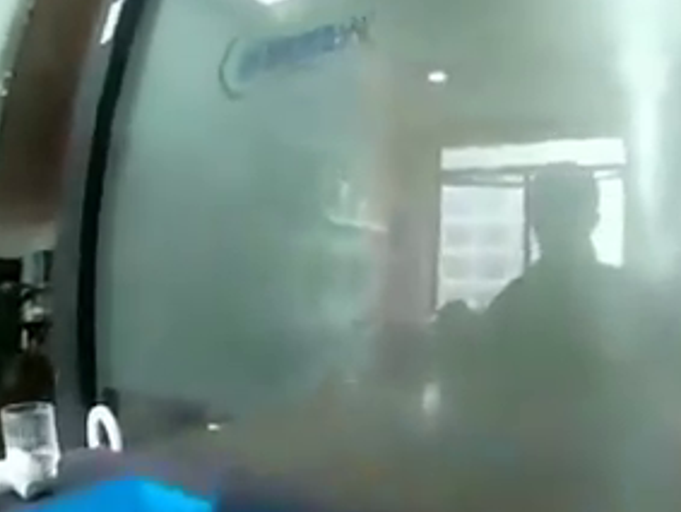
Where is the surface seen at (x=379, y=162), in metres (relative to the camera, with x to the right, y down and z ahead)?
(0.036, -0.095, 0.514)

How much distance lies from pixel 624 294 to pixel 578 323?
46 mm

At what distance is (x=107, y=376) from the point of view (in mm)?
786

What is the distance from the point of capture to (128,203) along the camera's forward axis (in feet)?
2.542

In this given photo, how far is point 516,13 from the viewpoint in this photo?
448 millimetres

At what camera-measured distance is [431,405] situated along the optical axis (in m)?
0.460

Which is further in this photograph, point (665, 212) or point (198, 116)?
point (198, 116)

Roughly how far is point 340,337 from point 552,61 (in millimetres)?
344

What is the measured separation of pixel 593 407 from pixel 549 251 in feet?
0.461

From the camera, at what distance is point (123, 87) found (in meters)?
0.830

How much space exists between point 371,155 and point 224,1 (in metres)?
0.406

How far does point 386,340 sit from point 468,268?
0.357ft

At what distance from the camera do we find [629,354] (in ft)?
1.190

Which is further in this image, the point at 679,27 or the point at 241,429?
the point at 241,429

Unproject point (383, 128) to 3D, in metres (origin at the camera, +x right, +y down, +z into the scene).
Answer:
(0.040, -0.132, 0.516)

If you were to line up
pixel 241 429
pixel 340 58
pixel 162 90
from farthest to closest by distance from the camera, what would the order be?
1. pixel 162 90
2. pixel 241 429
3. pixel 340 58

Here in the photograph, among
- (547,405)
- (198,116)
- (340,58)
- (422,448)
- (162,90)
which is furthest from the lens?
(162,90)

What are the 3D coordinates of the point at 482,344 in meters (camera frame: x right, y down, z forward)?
(0.126, 0.079, 0.436)

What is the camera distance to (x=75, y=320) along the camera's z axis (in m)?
0.768

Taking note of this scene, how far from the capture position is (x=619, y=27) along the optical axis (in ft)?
1.277

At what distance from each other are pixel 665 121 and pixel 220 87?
54.9cm

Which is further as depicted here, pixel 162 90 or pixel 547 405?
pixel 162 90

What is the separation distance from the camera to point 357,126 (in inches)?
21.01
